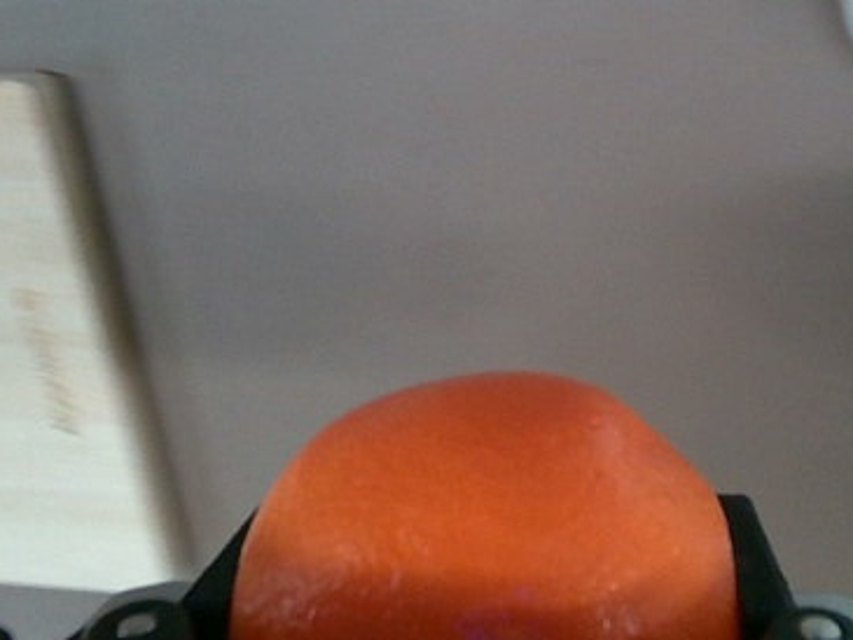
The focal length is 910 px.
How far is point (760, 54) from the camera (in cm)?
29.6
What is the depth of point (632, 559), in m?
0.108
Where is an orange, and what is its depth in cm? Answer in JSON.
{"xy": [489, 568], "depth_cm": 10.6}
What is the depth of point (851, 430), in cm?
34.1
